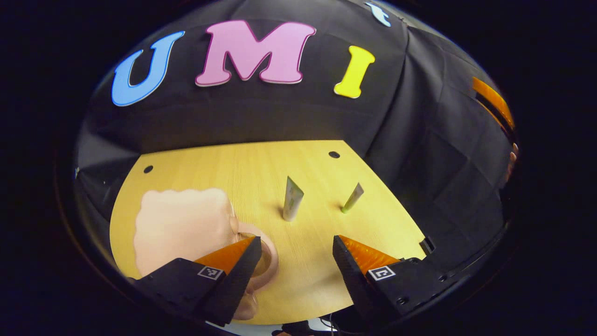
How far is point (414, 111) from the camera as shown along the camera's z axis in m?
0.590

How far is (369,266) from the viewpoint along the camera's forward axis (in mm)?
73

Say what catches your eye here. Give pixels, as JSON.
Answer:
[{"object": "closed pink suitcase", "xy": [184, 226]}]

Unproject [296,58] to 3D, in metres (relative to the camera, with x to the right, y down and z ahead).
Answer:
(-0.004, -0.397, 0.339)

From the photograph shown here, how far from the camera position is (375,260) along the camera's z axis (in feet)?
0.260

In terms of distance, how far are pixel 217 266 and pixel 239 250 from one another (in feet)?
0.109

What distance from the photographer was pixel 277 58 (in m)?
0.332

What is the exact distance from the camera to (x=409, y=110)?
613 millimetres

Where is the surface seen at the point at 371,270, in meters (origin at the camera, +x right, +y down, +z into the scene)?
(0.045, 0.070, 0.063)

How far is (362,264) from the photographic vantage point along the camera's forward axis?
0.077m

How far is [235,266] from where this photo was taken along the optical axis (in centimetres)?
7.6

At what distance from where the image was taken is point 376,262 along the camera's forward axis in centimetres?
7.6
